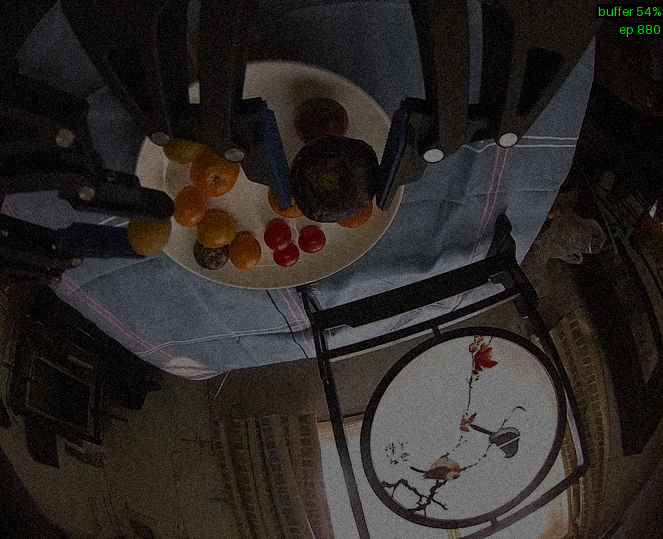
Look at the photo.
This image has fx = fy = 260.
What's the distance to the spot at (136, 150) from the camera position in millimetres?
Estimated at 166 millimetres.

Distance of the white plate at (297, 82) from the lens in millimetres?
Looks like 155 millimetres.

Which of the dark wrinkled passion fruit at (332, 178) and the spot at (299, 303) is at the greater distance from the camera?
The spot at (299, 303), it's more distant.

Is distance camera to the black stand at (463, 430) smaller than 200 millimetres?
no

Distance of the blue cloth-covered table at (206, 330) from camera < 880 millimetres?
yes

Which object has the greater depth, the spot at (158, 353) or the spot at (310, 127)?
The spot at (158, 353) is further.

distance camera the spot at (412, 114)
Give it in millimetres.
63 millimetres or so.

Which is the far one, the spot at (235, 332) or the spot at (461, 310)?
I think the spot at (235, 332).

